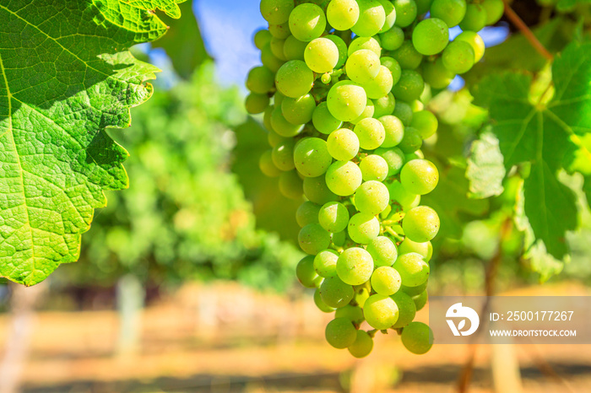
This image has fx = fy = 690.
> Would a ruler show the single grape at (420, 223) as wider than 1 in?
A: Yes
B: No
B
